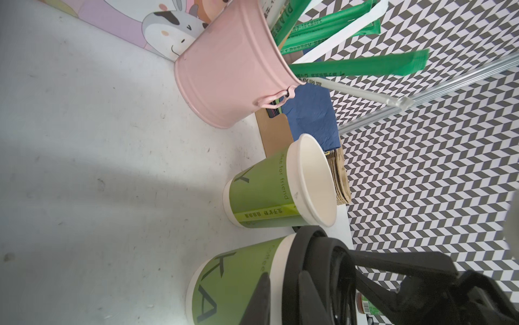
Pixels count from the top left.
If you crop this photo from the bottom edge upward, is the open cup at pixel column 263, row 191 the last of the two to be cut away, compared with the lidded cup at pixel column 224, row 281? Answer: Yes.
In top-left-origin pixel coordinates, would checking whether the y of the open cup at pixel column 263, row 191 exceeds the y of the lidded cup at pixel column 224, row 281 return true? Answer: No.
